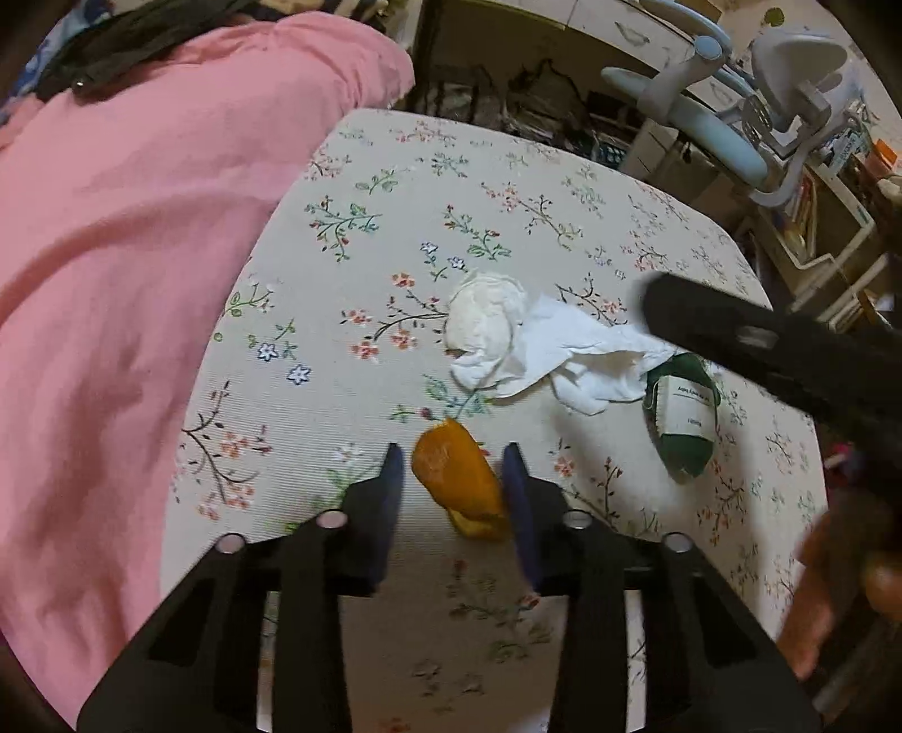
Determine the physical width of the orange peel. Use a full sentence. To fit around the orange peel, the fingers should spread 24 mm.
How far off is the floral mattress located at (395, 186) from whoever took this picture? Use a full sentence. The scene depth at the floral mattress is 205 mm.
